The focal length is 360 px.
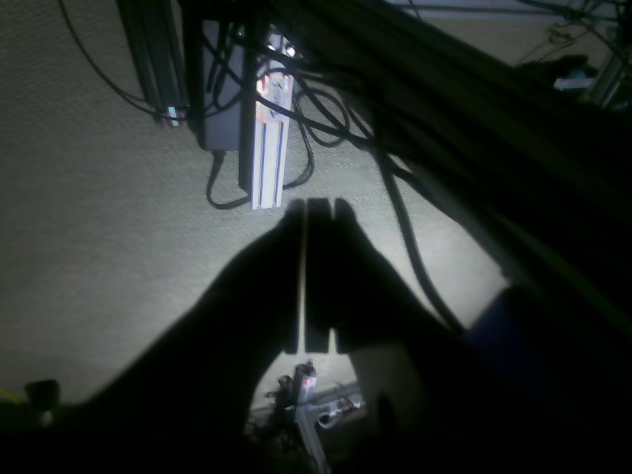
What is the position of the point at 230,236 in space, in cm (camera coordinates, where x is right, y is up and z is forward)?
(-19.6, 0.0, 82.1)

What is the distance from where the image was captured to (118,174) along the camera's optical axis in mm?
655

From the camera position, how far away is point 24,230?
666 millimetres

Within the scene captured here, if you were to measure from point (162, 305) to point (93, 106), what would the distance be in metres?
0.495

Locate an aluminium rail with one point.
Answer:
(270,151)

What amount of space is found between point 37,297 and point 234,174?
1.659 ft

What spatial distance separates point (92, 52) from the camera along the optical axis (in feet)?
1.730

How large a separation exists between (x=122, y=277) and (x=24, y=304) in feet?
0.674

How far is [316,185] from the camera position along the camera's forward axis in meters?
0.787

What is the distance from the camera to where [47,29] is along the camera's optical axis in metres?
0.492

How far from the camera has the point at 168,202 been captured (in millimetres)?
717

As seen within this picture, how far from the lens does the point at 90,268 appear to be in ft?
2.493

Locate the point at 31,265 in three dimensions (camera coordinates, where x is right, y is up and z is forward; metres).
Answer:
(-0.572, -0.058, 0.715)

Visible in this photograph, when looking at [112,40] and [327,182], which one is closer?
[112,40]

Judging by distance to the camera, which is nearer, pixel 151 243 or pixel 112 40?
pixel 112 40

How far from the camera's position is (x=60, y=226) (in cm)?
68.4

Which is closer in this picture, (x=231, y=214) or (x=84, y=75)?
(x=84, y=75)

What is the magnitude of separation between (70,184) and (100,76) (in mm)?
209
